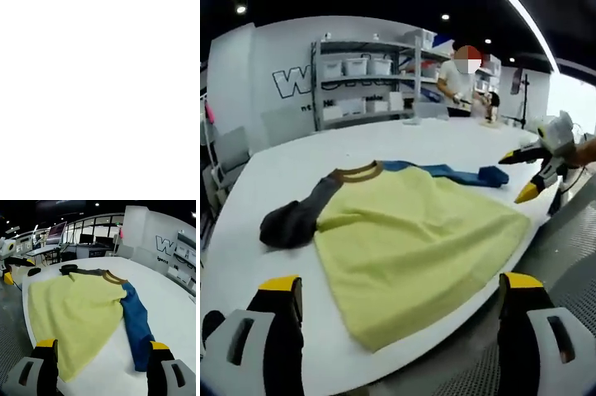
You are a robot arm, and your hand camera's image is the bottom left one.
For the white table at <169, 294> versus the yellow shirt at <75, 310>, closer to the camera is the yellow shirt.
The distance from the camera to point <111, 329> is 19.4 cm.
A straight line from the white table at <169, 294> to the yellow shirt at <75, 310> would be 54.7 cm long.
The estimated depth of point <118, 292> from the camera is 30.5 cm.
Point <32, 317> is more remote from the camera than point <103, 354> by 4.0 cm.
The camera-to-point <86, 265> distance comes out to 57.0 cm.
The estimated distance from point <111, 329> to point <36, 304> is 23.8 cm.
